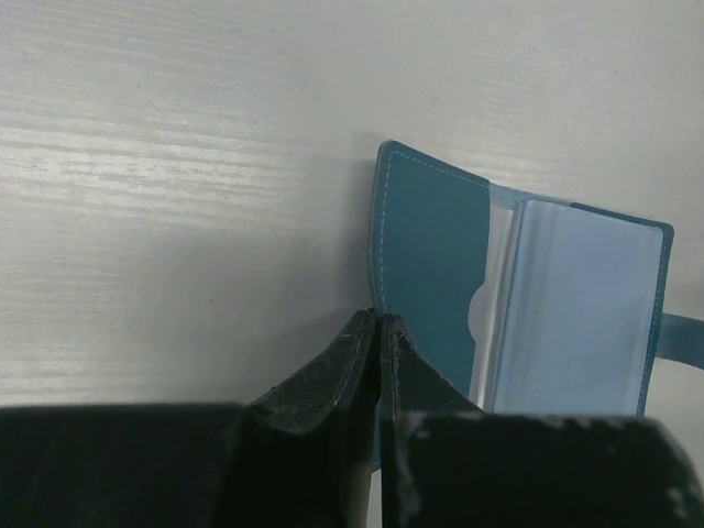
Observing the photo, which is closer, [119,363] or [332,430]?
[332,430]

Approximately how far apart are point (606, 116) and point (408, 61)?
10.0cm

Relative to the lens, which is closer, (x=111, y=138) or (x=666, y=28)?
(x=111, y=138)

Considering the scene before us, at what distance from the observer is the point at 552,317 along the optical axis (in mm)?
196

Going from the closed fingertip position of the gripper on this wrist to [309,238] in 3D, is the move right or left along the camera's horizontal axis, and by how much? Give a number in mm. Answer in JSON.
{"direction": "left", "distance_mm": 24}

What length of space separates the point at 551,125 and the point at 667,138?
0.073 m

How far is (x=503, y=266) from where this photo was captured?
0.187 metres

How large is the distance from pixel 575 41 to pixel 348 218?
131 mm

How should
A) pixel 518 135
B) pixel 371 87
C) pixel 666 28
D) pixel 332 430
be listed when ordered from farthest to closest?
pixel 666 28
pixel 518 135
pixel 371 87
pixel 332 430

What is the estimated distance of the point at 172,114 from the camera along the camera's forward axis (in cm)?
15.2

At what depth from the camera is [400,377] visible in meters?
0.091

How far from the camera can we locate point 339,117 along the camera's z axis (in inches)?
6.62

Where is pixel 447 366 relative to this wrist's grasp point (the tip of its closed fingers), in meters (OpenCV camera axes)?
(0.026, 0.020, 0.026)

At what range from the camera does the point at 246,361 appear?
0.162 metres

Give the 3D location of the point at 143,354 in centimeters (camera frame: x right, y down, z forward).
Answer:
(-6.4, 2.8, 15.2)

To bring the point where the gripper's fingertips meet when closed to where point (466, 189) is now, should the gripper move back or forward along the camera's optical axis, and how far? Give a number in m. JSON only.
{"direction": "forward", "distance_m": 0.024}

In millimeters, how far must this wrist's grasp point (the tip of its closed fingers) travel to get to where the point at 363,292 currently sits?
27

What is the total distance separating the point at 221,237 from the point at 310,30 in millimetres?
76

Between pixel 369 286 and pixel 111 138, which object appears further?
pixel 369 286

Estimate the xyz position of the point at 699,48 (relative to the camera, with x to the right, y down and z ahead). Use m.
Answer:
(0.175, -0.109, 0.224)

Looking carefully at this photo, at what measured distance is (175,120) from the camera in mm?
152

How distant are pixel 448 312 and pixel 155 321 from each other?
9.8cm

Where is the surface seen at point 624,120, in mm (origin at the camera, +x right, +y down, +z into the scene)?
(127, -67, 210)

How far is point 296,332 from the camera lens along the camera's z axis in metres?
0.167

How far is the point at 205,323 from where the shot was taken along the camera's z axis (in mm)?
158

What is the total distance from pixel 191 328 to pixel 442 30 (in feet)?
0.460

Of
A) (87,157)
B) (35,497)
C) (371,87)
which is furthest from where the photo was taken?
(371,87)
